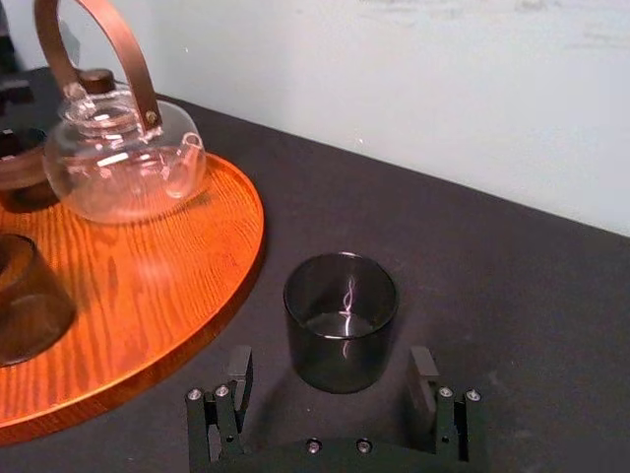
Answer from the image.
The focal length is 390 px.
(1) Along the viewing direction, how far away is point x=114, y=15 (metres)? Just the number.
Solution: 0.273
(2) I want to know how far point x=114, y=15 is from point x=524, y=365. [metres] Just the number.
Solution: 0.366
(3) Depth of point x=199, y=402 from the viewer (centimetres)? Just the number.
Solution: 14.8
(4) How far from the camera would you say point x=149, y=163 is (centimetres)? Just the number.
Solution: 32.6
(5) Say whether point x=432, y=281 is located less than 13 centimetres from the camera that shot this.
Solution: No
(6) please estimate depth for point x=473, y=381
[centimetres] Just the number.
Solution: 23.5
